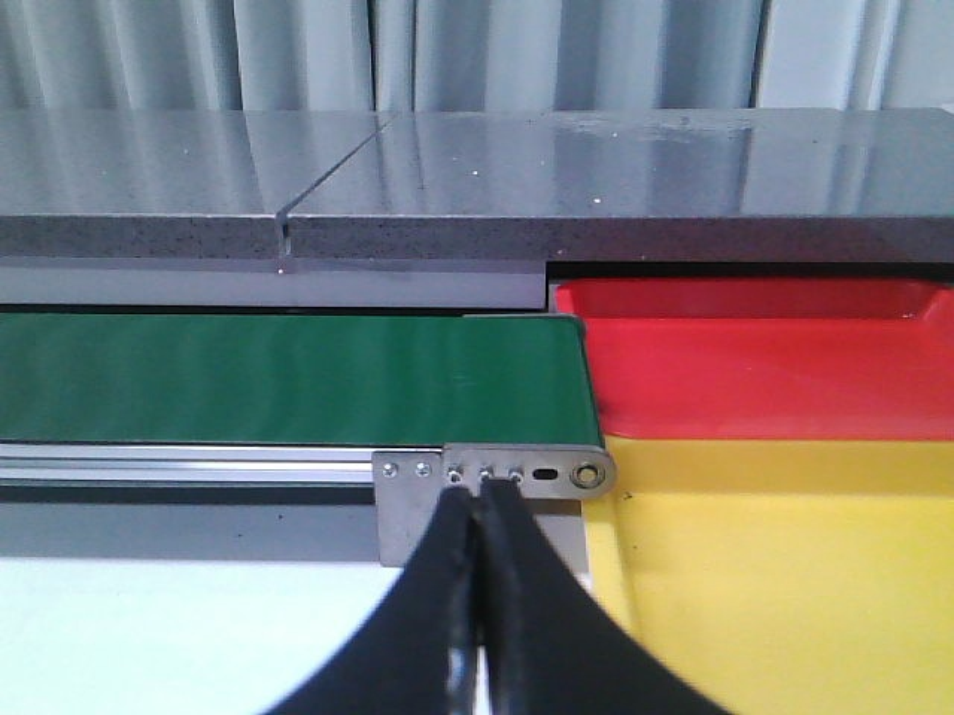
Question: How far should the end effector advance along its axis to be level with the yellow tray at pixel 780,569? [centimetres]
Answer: 20.1 cm

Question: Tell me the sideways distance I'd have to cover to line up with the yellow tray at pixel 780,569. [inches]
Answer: right by 5.7 in

